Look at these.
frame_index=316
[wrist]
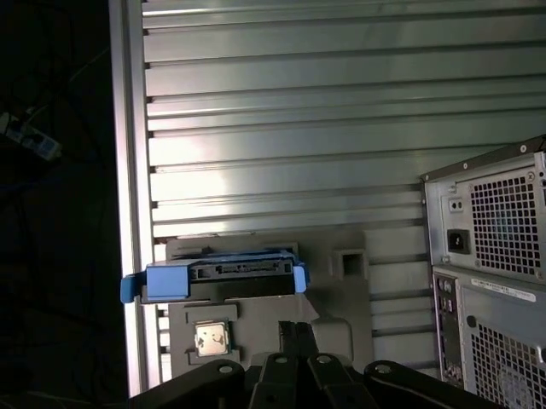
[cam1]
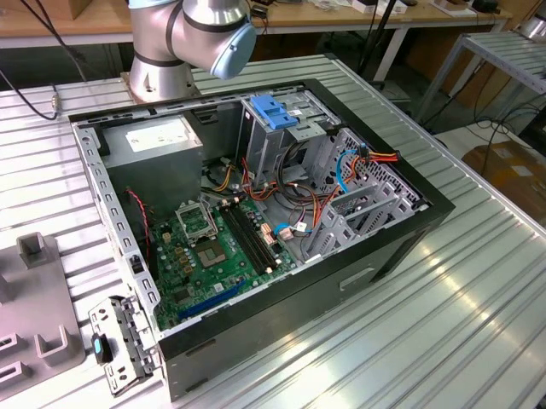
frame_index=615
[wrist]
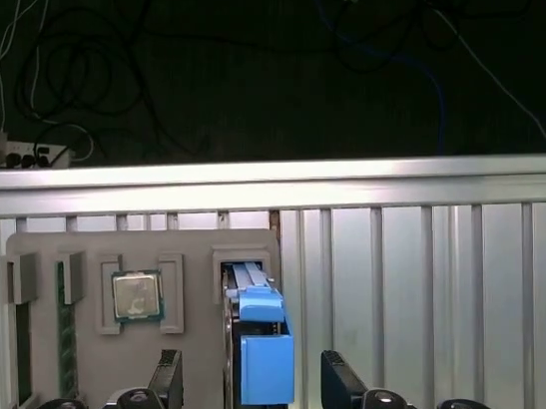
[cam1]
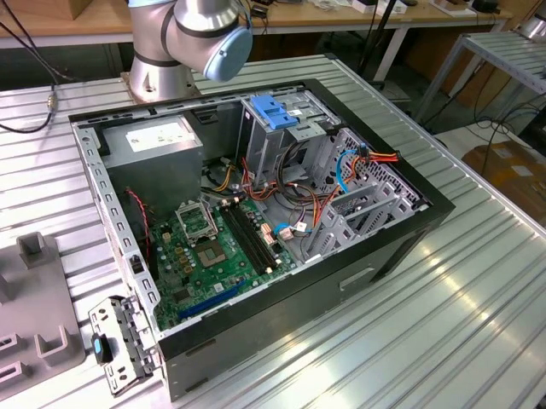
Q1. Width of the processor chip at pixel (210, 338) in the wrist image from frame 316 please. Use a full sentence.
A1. A grasp on the processor chip at pixel (210, 338) in the wrist image from frame 316 requires a jaw opening of about 34 mm.

